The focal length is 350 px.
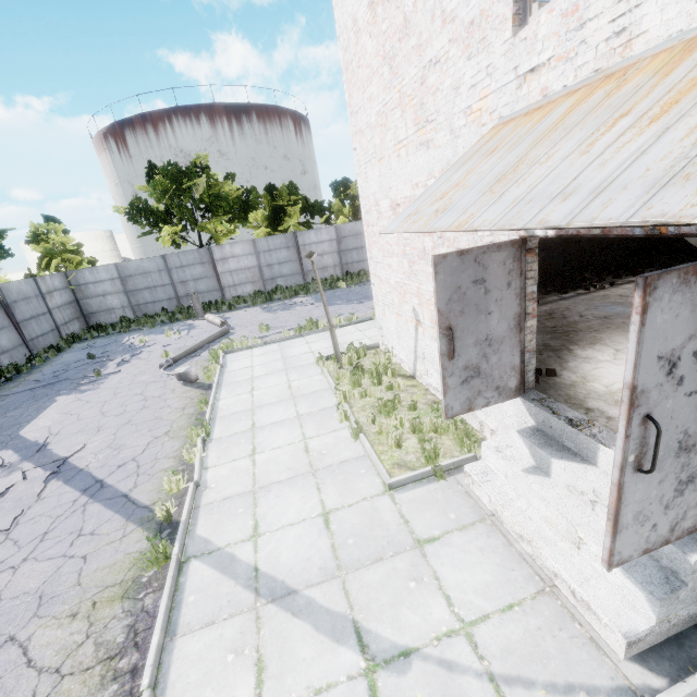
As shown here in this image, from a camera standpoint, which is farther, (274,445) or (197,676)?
(274,445)

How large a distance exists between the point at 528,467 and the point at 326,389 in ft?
17.3

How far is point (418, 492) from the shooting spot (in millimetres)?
5148

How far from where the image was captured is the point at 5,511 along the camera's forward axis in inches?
248

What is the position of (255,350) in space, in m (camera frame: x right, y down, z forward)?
(-3.44, 0.06, 12.86)

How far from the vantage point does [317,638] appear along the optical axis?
11.6ft

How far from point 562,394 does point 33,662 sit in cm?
701

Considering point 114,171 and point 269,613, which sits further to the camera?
point 114,171

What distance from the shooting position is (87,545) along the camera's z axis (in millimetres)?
5230

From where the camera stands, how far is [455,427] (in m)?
6.34

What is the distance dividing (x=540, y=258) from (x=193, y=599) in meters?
12.2

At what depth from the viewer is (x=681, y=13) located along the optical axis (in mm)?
2338

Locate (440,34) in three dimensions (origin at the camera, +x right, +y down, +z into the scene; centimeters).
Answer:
(125, -425, 472)

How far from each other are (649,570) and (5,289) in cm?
2330

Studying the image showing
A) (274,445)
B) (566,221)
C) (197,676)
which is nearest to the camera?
(566,221)

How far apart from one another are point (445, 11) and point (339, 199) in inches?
1002

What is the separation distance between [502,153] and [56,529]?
8.10 metres

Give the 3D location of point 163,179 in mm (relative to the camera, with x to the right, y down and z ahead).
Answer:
(-11951, -10964, 22562)

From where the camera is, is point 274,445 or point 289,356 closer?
point 274,445

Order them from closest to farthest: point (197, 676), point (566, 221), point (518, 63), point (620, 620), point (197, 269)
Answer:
1. point (566, 221)
2. point (620, 620)
3. point (197, 676)
4. point (518, 63)
5. point (197, 269)

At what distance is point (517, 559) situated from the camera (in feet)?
13.1

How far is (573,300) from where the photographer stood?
28.1ft

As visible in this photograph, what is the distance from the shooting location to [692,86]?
1800mm
